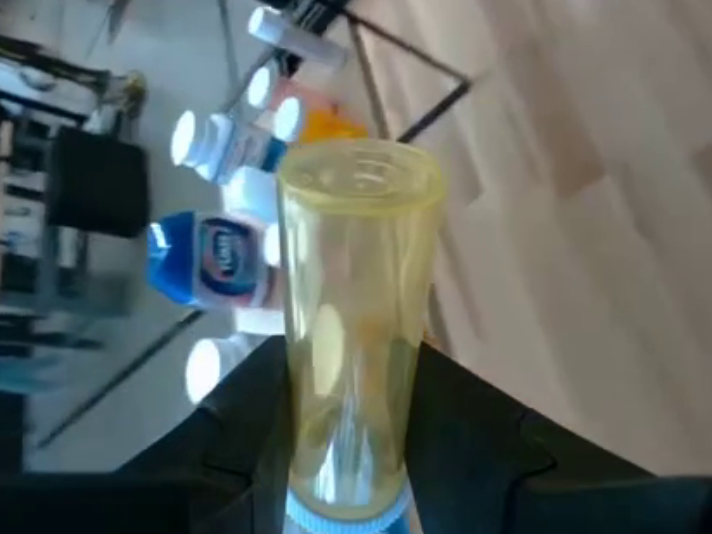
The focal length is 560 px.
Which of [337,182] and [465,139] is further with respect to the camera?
[465,139]

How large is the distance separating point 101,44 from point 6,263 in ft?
8.40

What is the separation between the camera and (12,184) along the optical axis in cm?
334.6

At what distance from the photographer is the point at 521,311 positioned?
44.2 cm

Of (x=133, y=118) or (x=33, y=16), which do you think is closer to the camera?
(x=133, y=118)

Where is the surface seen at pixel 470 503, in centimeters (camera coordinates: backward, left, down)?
(-7.1, -1.4, 3.0)

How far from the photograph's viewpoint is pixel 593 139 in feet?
1.38

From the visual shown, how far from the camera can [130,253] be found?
137.65 inches

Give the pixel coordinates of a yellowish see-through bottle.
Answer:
[355,313]

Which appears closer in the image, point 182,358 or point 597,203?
point 597,203

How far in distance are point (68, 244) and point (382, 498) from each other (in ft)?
12.85

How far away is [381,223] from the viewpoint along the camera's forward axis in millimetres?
74

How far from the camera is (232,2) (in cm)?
296.9

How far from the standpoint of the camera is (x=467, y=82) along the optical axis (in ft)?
1.71

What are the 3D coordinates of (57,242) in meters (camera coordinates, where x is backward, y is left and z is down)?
(-3.340, 1.869, -0.152)

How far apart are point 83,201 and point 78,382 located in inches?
59.65

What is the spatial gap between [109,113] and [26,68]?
28.71 inches

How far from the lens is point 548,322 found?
0.42 meters
